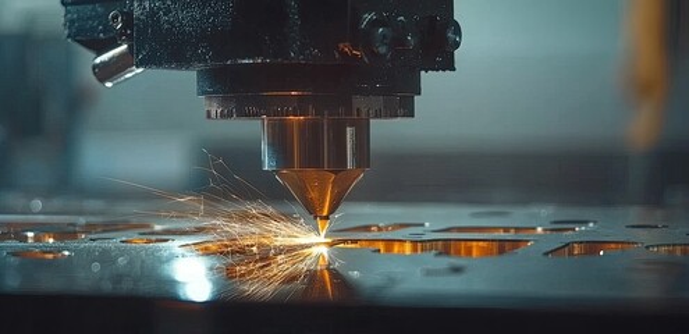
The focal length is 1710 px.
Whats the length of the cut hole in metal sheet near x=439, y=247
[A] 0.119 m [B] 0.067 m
B

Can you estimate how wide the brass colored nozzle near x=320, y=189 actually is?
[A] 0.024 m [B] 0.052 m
A

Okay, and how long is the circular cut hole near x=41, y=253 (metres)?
0.020 m

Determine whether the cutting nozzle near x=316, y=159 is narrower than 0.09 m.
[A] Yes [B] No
A

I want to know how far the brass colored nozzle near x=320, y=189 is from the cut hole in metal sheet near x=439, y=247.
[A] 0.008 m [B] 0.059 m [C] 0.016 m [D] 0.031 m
B

